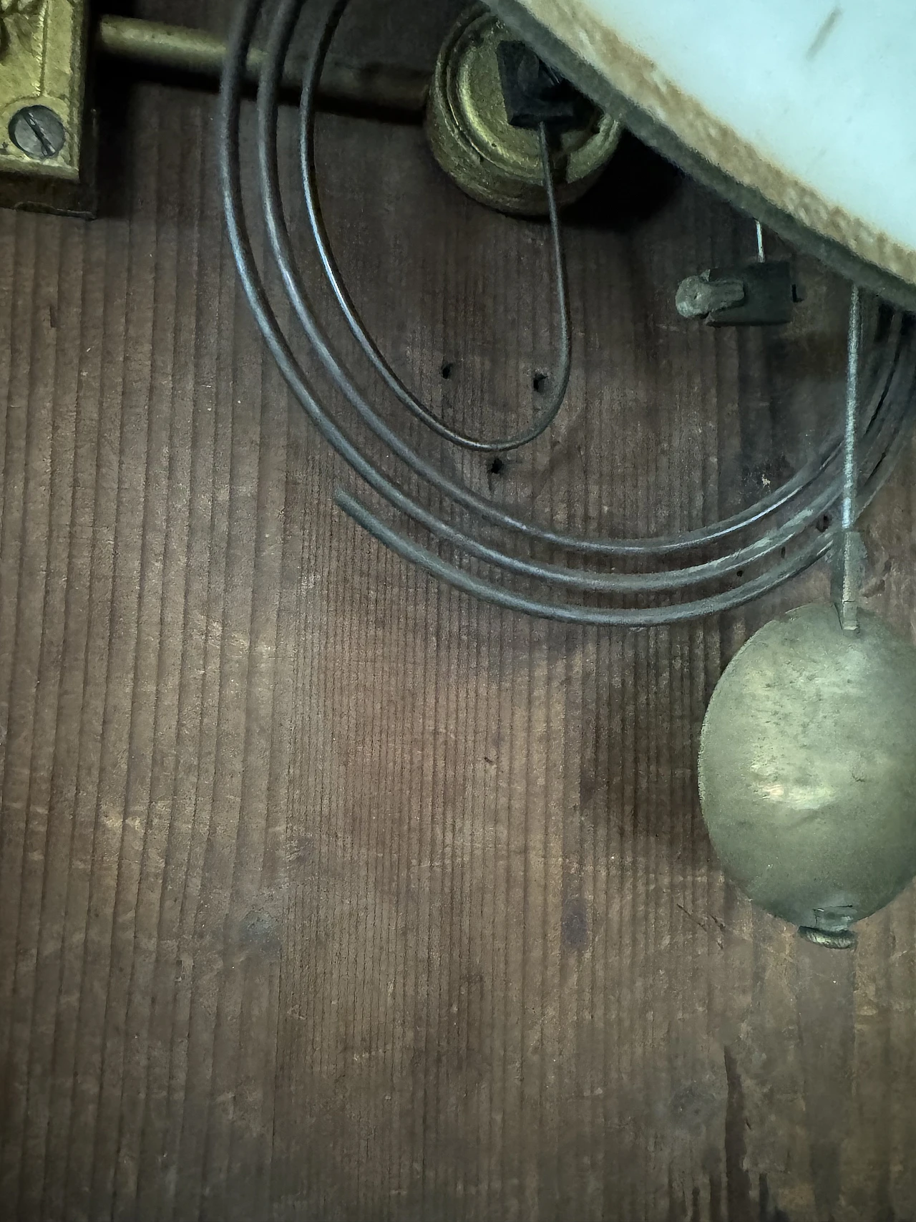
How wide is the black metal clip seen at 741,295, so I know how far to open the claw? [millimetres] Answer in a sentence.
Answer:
It's about 14 mm across.
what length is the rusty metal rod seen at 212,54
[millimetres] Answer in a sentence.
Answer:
That's around 76 mm.
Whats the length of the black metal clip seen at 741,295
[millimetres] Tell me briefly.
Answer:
Roughly 29 mm.
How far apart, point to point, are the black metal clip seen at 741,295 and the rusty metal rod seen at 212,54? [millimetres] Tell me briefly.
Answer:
Around 132 mm.
